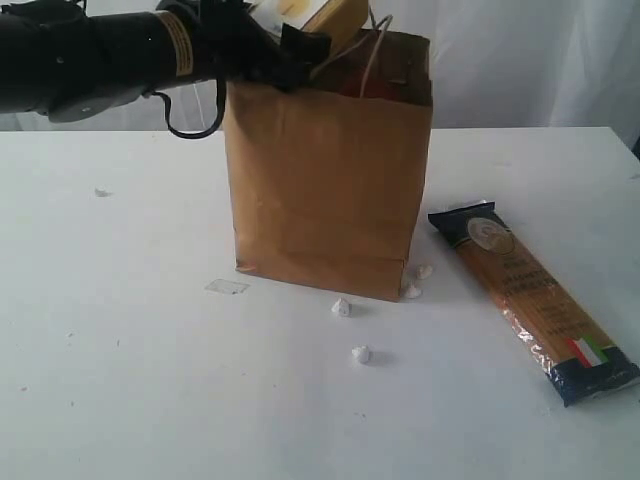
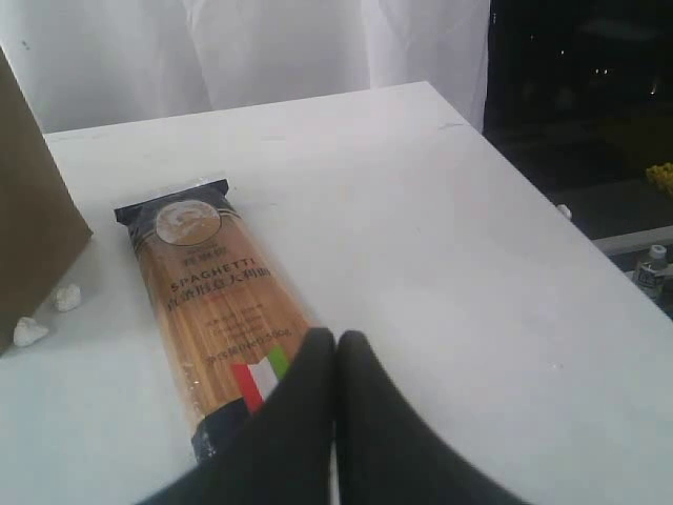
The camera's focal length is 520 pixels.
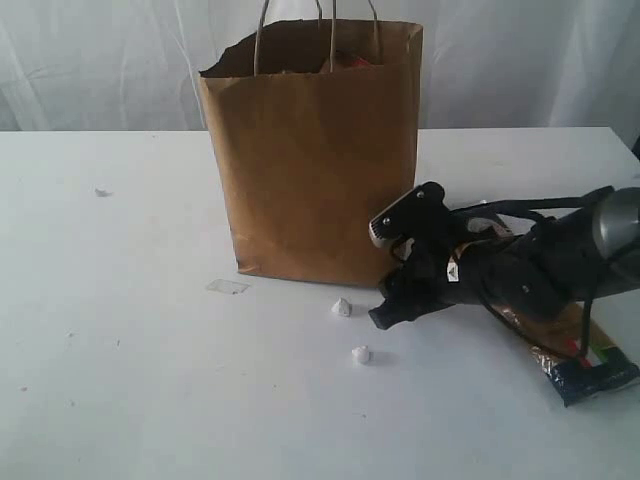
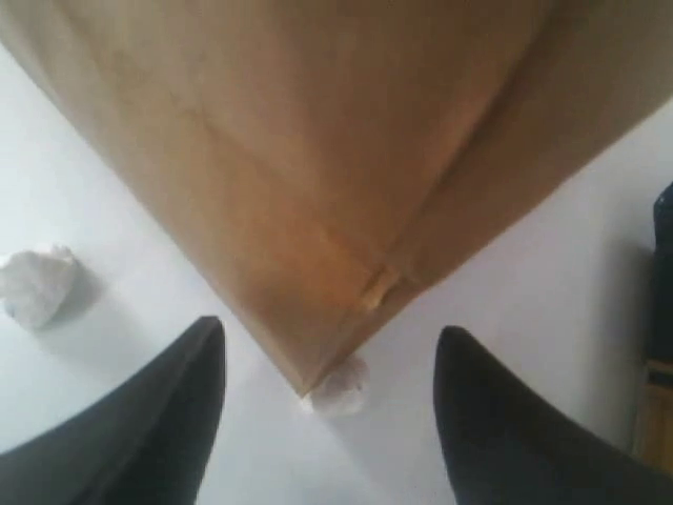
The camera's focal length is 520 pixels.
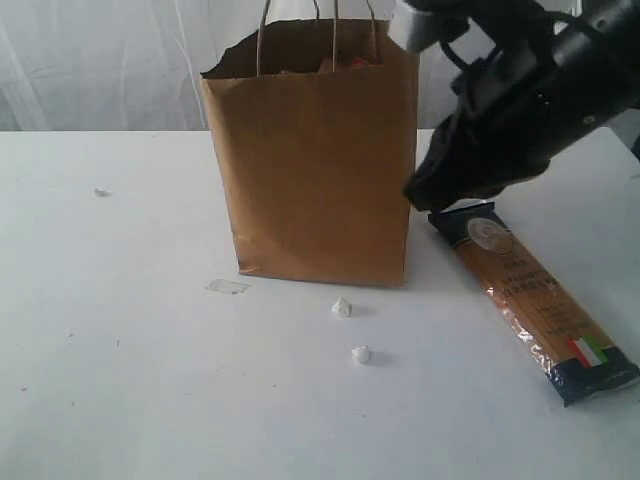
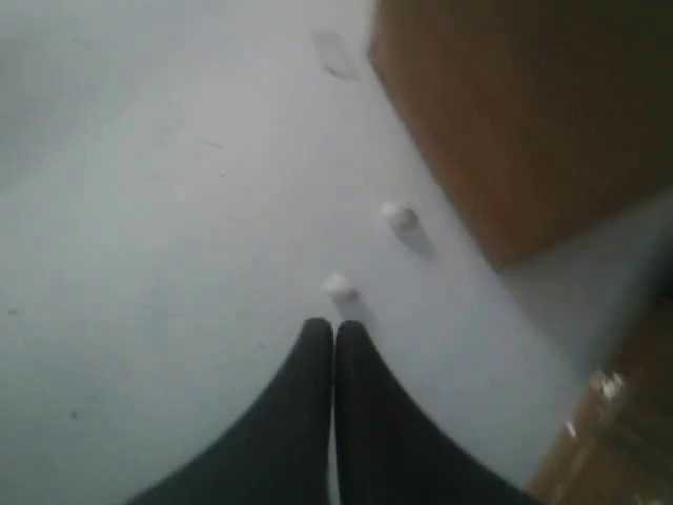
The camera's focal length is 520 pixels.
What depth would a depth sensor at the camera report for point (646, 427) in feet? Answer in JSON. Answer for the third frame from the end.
{"result_ft": 0.5}
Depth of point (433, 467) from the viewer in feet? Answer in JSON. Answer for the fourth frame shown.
{"result_ft": 0.5}
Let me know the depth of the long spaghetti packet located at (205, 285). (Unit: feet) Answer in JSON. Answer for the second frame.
{"result_ft": 1.2}
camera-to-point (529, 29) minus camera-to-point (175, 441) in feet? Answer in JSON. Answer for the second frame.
{"result_ft": 6.0}
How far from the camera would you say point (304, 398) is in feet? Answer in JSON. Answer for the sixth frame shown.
{"result_ft": 0.3}
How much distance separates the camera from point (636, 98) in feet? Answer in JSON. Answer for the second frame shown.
{"result_ft": 7.8}
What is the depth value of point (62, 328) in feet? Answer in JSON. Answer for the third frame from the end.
{"result_ft": 0.5}
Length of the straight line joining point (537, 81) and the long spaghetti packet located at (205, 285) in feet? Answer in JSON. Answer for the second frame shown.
{"result_ft": 7.3}
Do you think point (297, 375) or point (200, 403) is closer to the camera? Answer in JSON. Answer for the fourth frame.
{"result": "point (200, 403)"}
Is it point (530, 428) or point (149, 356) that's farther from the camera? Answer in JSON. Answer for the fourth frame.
{"result": "point (149, 356)"}
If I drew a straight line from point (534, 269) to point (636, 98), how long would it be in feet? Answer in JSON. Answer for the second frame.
{"result_ft": 7.9}
